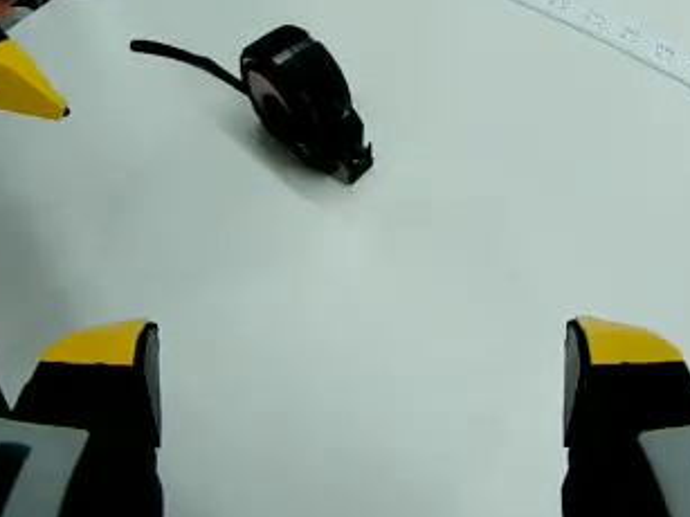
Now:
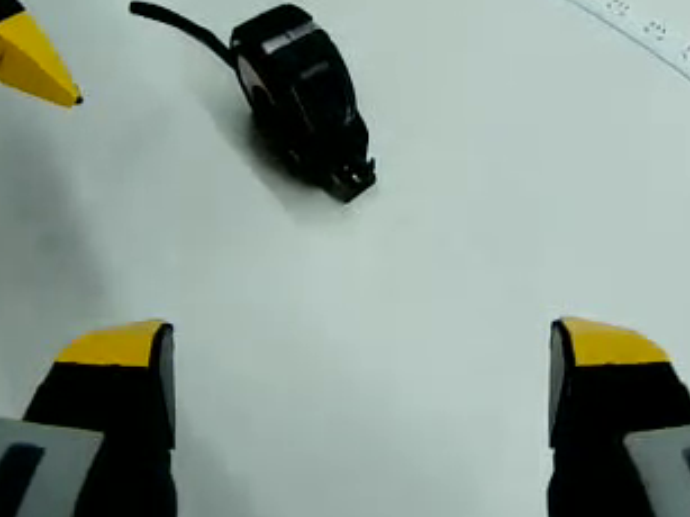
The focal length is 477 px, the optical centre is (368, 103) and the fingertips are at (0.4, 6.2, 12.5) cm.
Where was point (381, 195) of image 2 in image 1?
[381, 181]
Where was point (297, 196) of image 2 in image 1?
[308, 186]
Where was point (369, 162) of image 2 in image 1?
[367, 147]
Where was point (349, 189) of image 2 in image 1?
[352, 172]
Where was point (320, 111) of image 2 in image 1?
[324, 106]
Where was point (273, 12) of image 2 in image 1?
[276, 32]
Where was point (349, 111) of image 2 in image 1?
[346, 106]
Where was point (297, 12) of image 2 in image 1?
[296, 30]
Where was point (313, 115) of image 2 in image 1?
[319, 111]
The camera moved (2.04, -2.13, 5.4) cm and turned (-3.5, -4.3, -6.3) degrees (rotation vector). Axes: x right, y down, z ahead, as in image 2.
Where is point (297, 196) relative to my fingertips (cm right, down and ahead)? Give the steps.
In image 1: (308, 186)
Lens distortion: small
Corrected for the turn = (308, 186) rotated by (3.5, 4.3, 6.3) degrees = (337, 151)
Parallax in y = 151 - 196 = -45 px
Pixels from centre = 151 - 103 = 48 px
Depth = (focal length · move down - pixels from centre · move ahead) / parallax = (477 · (-2.13) - 48 · 5.4) / (-45) = (-1016.01 - 259.2) / (-45) = -1275.21 / (-45) = 28.3 cm
Right of the camera ≈ -4.3 cm
Down from the camera ≈ 5.7 cm
From the fingertips = (right, down, depth) - fingertips = (-4.3, 5.7, 28.3) - (0.4, 6.2, 12.5) = (-4.7, -0.5, 15.8) cm
Would the fingertips close on that exact spot? no
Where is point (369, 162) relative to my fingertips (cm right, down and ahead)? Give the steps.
In image 1: (367, 147)
Lens distortion: small
Corrected for the turn = (367, 147) rotated by (3.5, 4.3, 6.3) degrees = (400, 119)
Parallax in y = 119 - 162 = -43 px
Pixels from centre = 119 - 103 = 16 px
Depth = (focal length · move down - pixels from centre · move ahead) / parallax = (477 · (-2.13) - 16 · 5.4) / (-43) = (-1016.01 - 86.4) / (-43) = -1102.41 / (-43) = 25.6 cm
Right of the camera = (x - centre x) · depth / focal length = (369 - 368) · 25.6 / 477 = 0.1 cm
Down from the camera = (y - centre y) · depth / focal length = (162 - 103) · 25.6 / 477 = 3.2 cm
From the fingertips = (right, down, depth) - fingertips = (0.1, 3.2, 25.6) - (0.4, 6.2, 12.5) = (-0.3, -3.0, 13.1) cm
Would the fingertips close on that exact spot? no
